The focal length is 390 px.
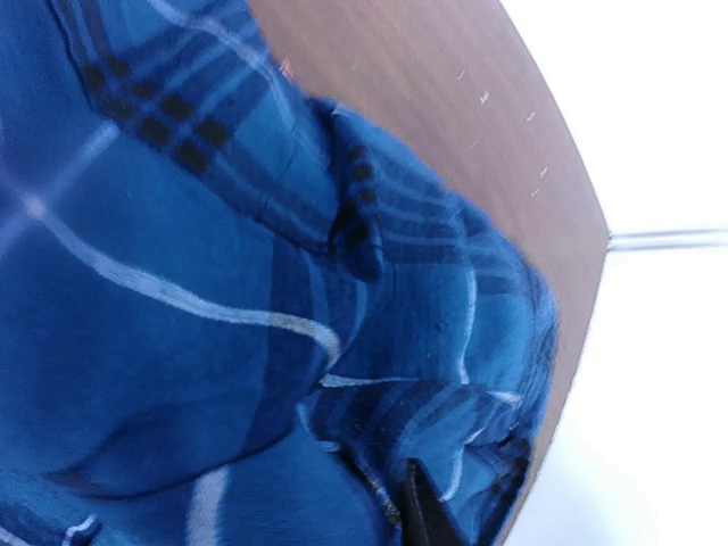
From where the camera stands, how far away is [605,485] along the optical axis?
341mm

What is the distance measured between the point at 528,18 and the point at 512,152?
0.207 meters

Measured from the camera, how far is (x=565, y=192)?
0.403 meters

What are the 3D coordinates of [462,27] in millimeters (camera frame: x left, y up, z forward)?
(-83, 218, 292)

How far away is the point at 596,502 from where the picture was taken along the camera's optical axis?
33.4cm

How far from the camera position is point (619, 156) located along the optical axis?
446 millimetres

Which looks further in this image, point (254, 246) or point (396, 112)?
point (396, 112)

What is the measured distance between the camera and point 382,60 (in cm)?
23.1

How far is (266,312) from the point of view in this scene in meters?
0.105

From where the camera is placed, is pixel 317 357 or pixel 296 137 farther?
pixel 296 137

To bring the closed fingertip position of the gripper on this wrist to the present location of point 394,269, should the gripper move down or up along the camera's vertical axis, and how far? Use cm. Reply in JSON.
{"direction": "up", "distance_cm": 5.5}

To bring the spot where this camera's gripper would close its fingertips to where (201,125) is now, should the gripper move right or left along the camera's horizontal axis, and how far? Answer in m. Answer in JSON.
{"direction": "left", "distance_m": 0.056}

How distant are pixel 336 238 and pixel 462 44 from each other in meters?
0.261

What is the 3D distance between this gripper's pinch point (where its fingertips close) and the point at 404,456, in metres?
0.009

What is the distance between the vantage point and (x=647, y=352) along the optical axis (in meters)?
0.416

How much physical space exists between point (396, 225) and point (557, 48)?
1.378 ft

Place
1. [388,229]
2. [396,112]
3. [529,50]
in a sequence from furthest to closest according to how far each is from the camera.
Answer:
[529,50] → [396,112] → [388,229]

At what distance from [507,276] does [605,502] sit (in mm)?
383

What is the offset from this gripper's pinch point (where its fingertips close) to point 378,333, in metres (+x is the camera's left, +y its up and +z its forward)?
(-0.001, 0.035, 0.027)

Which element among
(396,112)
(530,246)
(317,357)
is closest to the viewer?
(317,357)

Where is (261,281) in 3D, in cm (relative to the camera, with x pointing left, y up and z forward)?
(3.1, -0.3, 10.7)

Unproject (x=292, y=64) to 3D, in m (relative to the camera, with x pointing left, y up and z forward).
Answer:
(0.042, 0.114, 0.189)

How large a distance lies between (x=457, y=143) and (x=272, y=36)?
0.156m

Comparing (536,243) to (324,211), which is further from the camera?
(536,243)

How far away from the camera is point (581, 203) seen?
43.8 centimetres

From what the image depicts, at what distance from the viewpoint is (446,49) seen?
0.275m

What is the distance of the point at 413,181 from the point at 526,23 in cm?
39.3
